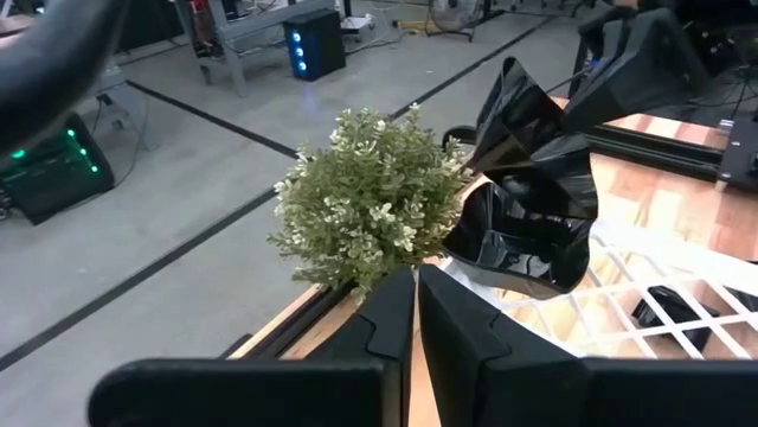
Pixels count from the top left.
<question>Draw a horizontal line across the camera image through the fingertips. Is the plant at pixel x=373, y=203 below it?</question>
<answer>No.</answer>
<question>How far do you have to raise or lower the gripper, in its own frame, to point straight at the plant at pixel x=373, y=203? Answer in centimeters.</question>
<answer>Down: 4.0 centimeters.</answer>
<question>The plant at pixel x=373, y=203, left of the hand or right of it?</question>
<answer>Left.</answer>
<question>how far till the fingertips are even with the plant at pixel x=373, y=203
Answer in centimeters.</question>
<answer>20.0 centimeters.</answer>
